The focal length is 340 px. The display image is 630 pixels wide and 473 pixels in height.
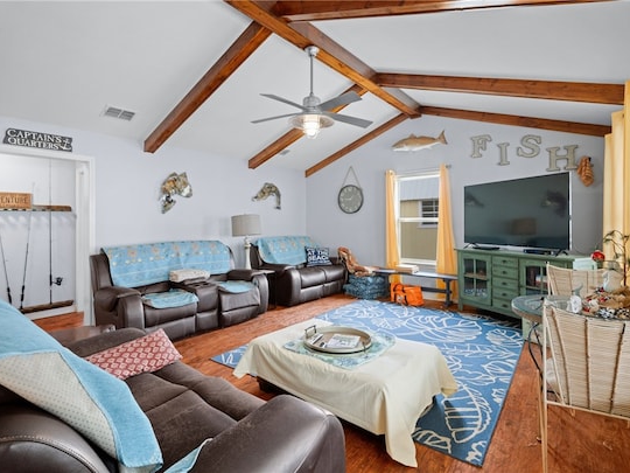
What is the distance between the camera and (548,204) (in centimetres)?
386

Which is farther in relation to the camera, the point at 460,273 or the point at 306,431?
the point at 460,273

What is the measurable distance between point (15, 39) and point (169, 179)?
2234mm

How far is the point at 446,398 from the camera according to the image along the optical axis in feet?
7.91

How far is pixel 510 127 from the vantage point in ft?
15.3

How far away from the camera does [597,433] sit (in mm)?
2051

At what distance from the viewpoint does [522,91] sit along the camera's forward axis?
3335mm

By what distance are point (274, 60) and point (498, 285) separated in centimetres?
370

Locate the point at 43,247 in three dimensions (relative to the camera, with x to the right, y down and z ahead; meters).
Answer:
(-3.82, 0.15, 4.80)

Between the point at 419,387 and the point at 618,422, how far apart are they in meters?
1.36

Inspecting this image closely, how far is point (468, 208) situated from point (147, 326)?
167 inches

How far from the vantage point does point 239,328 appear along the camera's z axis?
4091mm

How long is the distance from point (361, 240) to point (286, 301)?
1.98 m

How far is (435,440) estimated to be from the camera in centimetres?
197

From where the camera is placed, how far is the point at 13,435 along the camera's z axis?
65cm

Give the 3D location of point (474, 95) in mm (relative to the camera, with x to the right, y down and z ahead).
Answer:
(1908, -1693, 4112)

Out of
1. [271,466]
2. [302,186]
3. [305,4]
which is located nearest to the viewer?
[271,466]

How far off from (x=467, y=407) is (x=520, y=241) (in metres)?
2.59

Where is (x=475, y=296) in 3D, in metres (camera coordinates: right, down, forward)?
(2.12, 0.78, 4.53)

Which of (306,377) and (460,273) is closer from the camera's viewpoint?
(306,377)

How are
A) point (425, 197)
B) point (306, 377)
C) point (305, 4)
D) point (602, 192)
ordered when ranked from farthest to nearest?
point (425, 197)
point (602, 192)
point (305, 4)
point (306, 377)

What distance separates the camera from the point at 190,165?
505 centimetres

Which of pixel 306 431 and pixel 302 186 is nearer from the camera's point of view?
pixel 306 431
